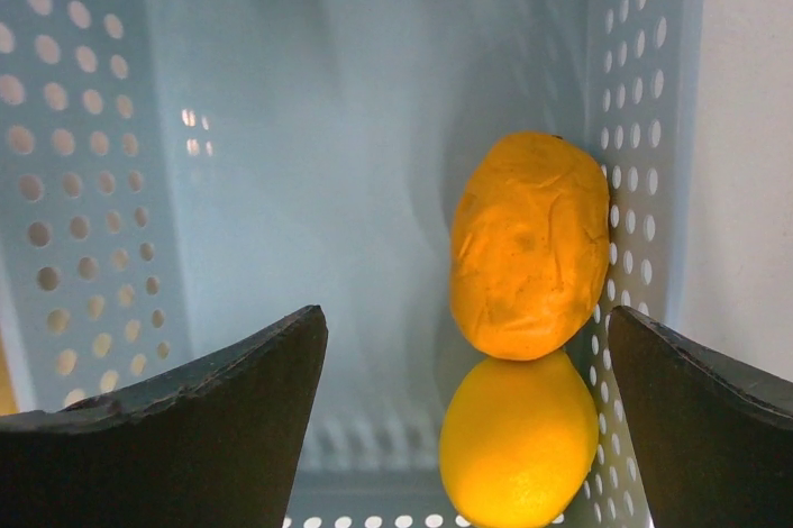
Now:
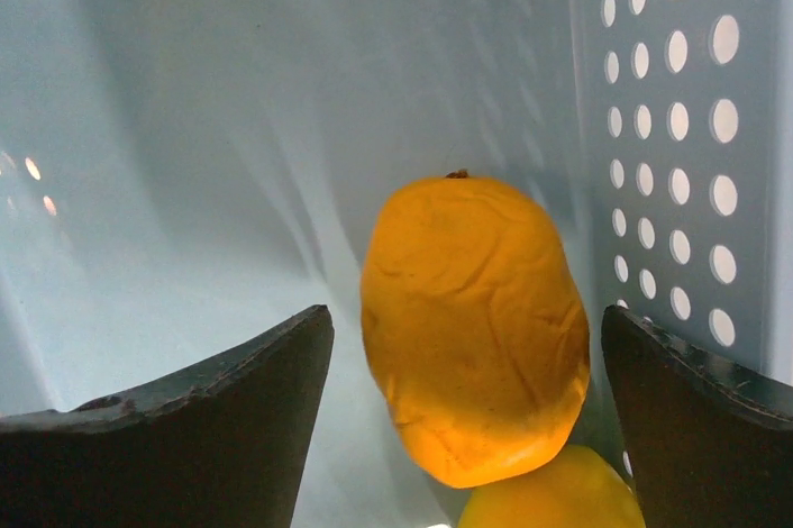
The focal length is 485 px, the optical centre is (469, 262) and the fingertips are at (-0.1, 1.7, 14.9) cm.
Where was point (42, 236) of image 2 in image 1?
[204, 165]
